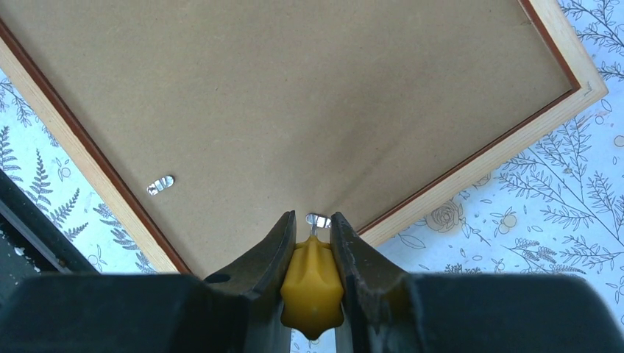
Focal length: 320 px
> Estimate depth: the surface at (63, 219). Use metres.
0.25 m.
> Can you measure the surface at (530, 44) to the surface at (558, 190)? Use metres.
0.11 m.
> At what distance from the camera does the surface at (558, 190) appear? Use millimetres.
238 mm.
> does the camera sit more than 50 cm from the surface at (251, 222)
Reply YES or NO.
NO.
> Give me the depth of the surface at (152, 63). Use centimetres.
23 cm.
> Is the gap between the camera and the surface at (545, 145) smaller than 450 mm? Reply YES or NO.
YES.
